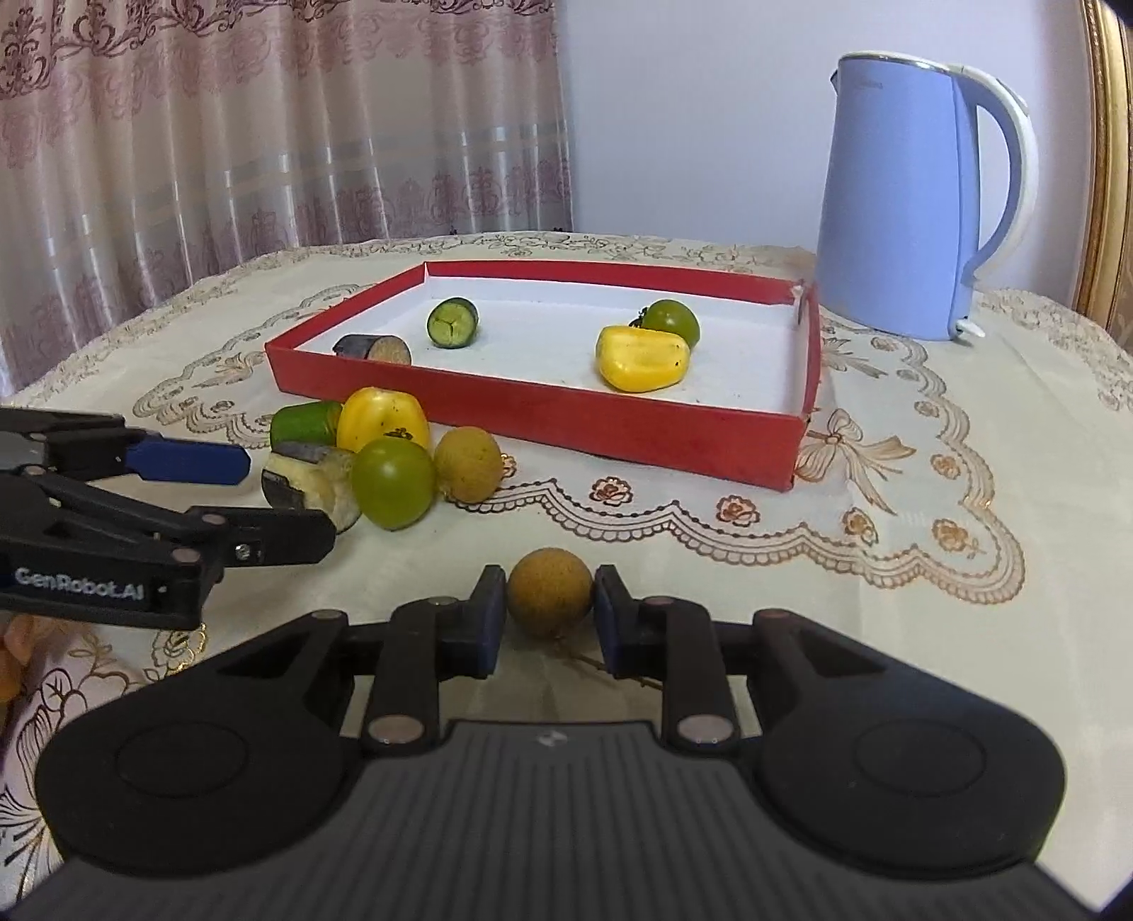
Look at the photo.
Left/right direction to push the box at (757, 356) to the round green fruit at (391, 477): left.
The side of the image the brown fruit at (549, 583) must move toward to reach the box at (757, 356) is the right.
In this photo, the way the blue kettle must go, left or right, to reach the brown fruit at (549, 583) is left.
Pushing the box at (757, 356) to the round green fruit at (391, 477) moves it, in depth from the camera, closer
Pushing the round green fruit at (391, 477) to the blue kettle moves it, in depth from the camera, farther
Sliding the round green fruit at (391, 477) over to the blue kettle would move it in the image in this vertical direction: up.
toward the box at (757, 356), the camera-relative depth direction for the brown fruit at (549, 583): farther
Vertical direction of the brown fruit at (549, 583) from the box at (757, 356) in the frame: down
